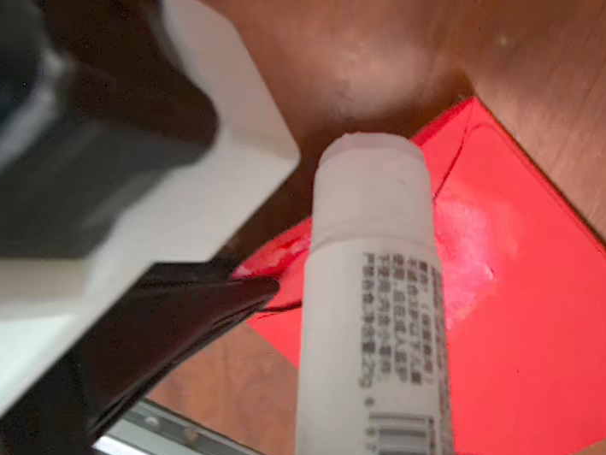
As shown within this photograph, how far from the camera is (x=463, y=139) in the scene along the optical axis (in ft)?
0.501

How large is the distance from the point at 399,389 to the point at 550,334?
112 millimetres

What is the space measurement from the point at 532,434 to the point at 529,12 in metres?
0.133

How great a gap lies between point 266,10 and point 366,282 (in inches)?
3.70

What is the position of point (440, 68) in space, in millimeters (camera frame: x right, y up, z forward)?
(37, 40, 147)

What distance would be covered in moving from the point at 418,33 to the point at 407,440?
0.100 metres

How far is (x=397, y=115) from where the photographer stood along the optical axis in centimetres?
15.7

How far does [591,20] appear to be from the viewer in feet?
0.424

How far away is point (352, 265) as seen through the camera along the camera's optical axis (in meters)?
0.090

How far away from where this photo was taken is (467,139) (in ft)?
0.499

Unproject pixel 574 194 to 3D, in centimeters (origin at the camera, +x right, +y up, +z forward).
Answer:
(7.6, 0.9, 15.0)

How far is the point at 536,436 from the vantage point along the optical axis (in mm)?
194

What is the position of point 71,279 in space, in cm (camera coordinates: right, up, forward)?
(-3.3, -0.6, 9.1)

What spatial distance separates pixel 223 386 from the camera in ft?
0.752

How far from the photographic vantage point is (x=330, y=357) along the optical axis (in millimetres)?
85

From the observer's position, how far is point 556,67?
0.449ft
